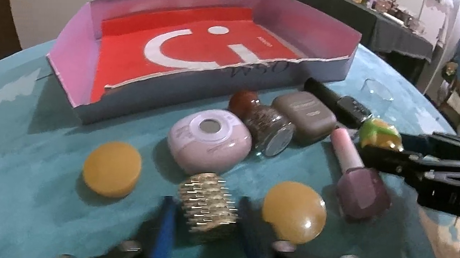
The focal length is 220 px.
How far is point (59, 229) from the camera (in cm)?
10.8
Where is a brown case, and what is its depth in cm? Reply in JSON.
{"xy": [314, 120], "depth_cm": 15.7}
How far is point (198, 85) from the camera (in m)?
0.169
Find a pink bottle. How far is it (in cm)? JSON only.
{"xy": [361, 190], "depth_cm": 11.4}
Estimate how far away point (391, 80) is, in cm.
27.5
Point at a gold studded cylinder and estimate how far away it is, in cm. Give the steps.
Pixel: (209, 210)
Opposite edges: (184, 214), (232, 199)
Span in the image = sqrt((232 - 184)^2 + (214 - 199)^2) = 50 px
True span ≈ 2.5 cm
Depth = focal length * true span / span in the image = 220 * 2.5 / 50 = 11.0 cm
